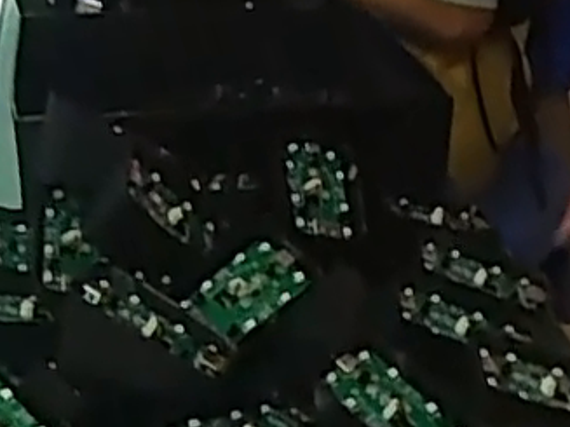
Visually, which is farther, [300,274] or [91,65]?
[91,65]

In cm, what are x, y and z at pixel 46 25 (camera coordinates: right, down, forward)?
(-15.5, -12.3, 71.5)

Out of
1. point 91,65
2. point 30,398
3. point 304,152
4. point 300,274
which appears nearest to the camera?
point 30,398

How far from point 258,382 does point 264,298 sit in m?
0.042

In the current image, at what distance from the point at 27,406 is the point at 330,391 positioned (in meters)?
0.117

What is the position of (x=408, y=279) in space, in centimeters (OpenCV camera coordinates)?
(5.8, 3.1, 50.9)

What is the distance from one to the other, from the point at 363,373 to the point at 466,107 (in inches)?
28.86

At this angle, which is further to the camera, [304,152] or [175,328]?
[304,152]

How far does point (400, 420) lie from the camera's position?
17.06 inches

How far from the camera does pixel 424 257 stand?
529 millimetres

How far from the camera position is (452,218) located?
0.578 metres

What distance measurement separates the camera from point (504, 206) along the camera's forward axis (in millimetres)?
1300

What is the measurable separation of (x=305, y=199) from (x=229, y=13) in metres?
0.304

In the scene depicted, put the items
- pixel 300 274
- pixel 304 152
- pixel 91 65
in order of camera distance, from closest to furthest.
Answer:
pixel 300 274 < pixel 304 152 < pixel 91 65

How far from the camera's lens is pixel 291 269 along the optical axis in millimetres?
490

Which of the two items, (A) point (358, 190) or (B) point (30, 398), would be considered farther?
(A) point (358, 190)

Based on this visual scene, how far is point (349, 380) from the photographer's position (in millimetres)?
442

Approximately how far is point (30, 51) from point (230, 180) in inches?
9.16

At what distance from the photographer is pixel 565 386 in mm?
453

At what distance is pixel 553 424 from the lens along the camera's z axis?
42.9cm

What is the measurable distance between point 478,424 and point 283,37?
0.429 meters

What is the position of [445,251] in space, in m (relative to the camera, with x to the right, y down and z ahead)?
(0.080, 0.019, 0.539)

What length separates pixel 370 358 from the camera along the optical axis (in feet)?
1.488
